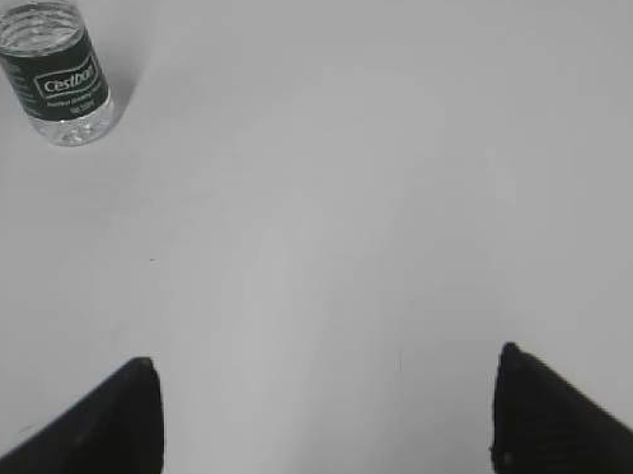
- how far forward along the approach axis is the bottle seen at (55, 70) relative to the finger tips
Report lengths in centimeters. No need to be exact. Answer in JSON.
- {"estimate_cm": 32}
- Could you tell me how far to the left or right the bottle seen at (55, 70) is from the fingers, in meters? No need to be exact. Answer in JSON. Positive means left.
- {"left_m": 0.17}
